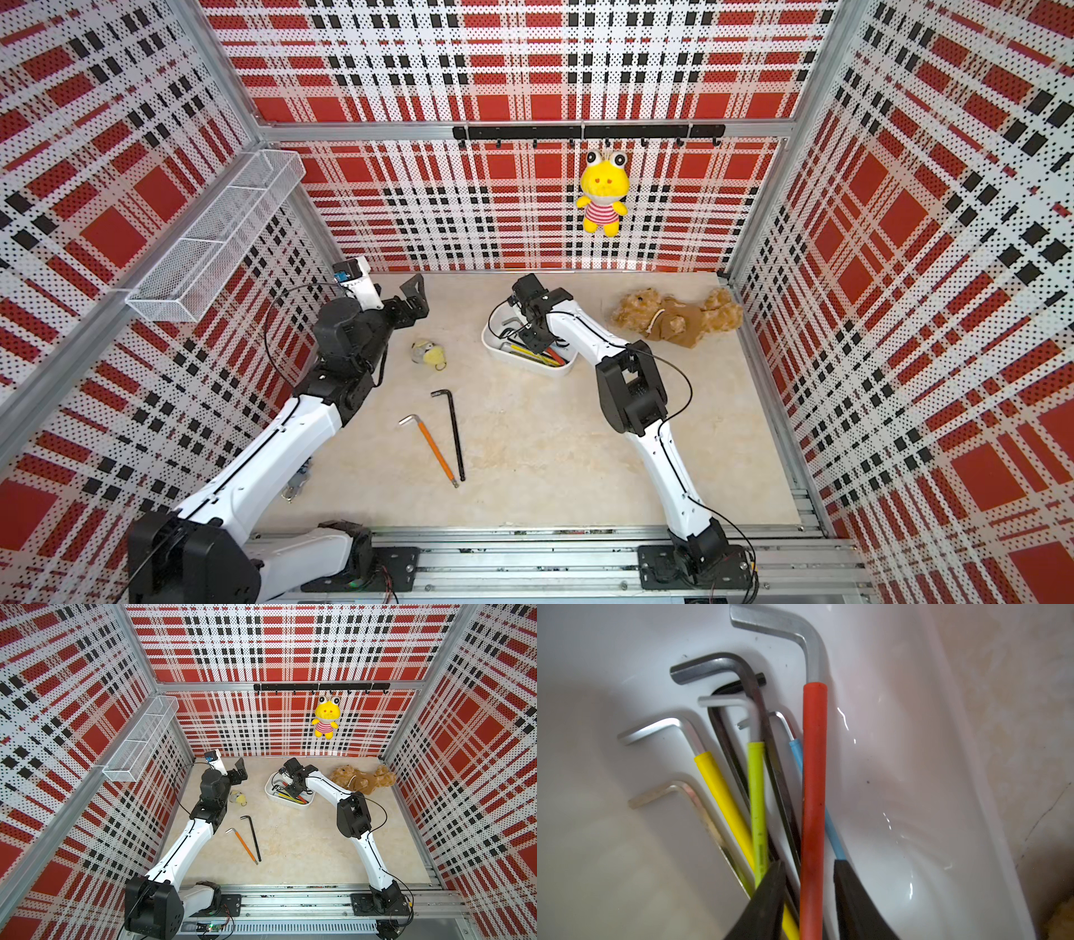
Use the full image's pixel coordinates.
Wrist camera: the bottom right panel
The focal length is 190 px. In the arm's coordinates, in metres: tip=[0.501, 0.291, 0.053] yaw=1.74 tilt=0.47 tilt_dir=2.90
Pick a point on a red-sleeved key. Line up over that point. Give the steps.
Red-sleeved key: pixel (814, 778)
Spot straight below the gripper: (802, 865)
Offset right in the image ≈ 0.007 m
Offset up in the image ≈ 0.046 m
Image right, in the arm's axes = (cos(yaw), sin(yaw)) = (cos(1.74), sin(1.74)) = (-0.168, 0.986)
Image up, in the arm's axes = (-sin(yaw), cos(yaw)) = (-0.986, -0.168)
Move = offset right · image right + offset up · image up = 0.007 · (-0.168, 0.986) + 0.046 · (-0.986, -0.168) = (-0.047, -0.001) m
Target = tip + move = (0.501, 0.291) + (-0.047, -0.001) = (0.454, 0.290) m
Length of the move = √((-0.047)² + (-0.001)²) = 0.047 m
Lined up already (within 0.02 m)? 0.047 ≥ 0.02, so no
